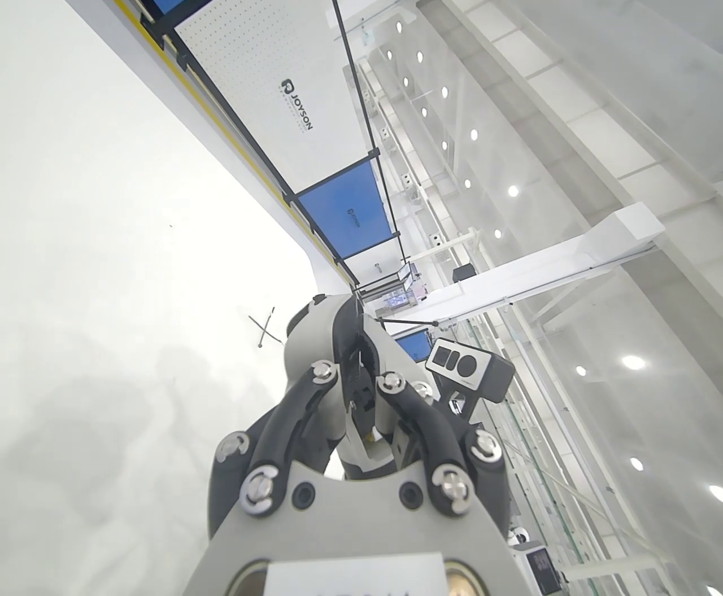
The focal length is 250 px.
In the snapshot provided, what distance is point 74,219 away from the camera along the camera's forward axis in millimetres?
194

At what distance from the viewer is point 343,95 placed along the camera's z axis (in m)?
1.52

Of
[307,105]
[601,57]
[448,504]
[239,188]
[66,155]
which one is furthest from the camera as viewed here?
[601,57]

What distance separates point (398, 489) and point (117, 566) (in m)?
0.21

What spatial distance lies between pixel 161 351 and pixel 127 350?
28mm

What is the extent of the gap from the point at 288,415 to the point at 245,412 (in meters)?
0.27

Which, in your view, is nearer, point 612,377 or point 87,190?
point 87,190

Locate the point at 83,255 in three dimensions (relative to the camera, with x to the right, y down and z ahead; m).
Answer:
(-0.204, -0.032, 0.193)

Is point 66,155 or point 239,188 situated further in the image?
point 239,188

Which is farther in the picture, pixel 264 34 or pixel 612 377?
pixel 612 377

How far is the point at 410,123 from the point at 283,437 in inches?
217.57

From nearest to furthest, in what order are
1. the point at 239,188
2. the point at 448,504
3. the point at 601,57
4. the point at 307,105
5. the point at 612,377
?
the point at 448,504, the point at 239,188, the point at 307,105, the point at 601,57, the point at 612,377

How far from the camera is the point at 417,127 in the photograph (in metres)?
4.45

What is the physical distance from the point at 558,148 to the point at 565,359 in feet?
8.39

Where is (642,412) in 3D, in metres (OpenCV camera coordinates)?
(2.814, 1.098, 2.405)

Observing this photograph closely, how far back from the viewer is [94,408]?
0.17 metres

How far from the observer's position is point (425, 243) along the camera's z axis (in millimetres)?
4265

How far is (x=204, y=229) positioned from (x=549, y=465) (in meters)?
5.57

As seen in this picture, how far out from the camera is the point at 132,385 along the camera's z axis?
19.6 centimetres

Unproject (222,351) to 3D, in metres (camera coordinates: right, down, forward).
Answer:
(-0.151, 0.065, 0.301)

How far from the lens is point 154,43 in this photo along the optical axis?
1226 mm

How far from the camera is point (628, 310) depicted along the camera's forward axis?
2234mm

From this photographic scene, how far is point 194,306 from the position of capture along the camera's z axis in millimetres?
282
